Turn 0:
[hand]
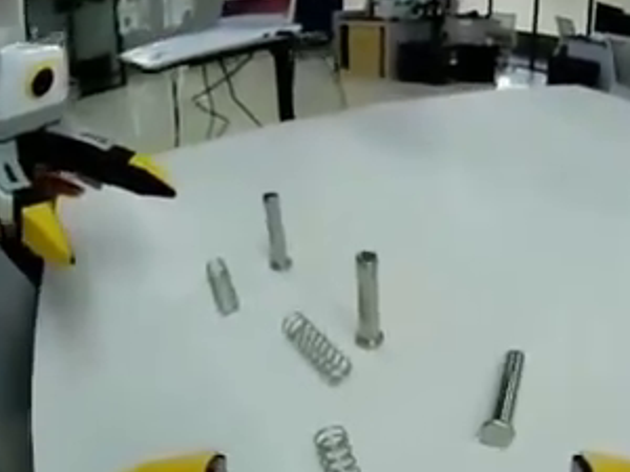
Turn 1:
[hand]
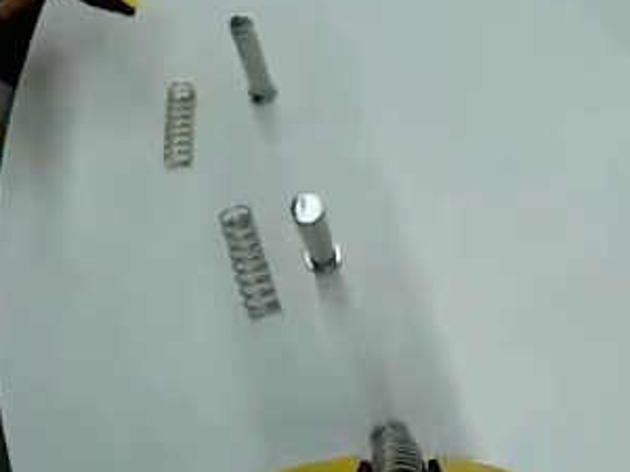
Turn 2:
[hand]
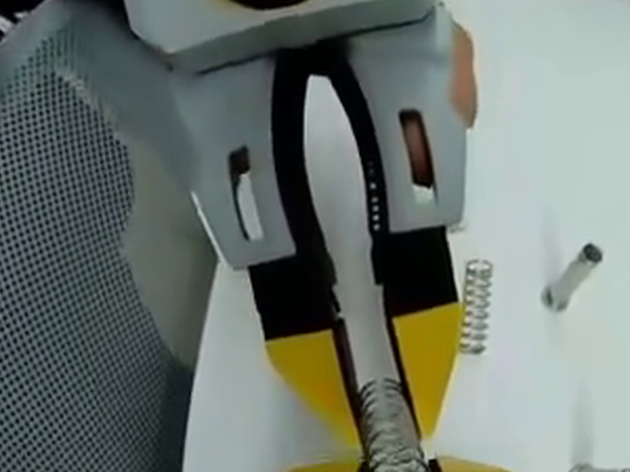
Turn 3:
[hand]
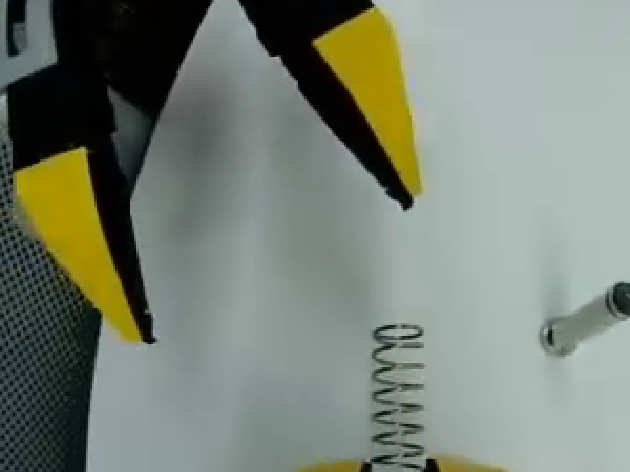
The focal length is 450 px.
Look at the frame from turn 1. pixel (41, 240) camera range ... 23.7 centimeters
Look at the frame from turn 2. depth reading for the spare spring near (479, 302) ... 23.4 centimeters
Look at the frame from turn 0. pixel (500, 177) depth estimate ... 48.1 centimeters
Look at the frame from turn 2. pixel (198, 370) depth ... 24.4 centimeters
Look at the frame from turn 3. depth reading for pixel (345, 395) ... 16.5 centimeters
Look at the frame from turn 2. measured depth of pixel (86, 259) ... 22.9 centimeters
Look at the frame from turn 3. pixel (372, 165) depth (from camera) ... 11.6 centimeters
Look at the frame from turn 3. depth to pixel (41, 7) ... 8.5 centimeters
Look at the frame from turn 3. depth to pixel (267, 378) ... 17.2 centimeters
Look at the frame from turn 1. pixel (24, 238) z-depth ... 24.0 centimeters
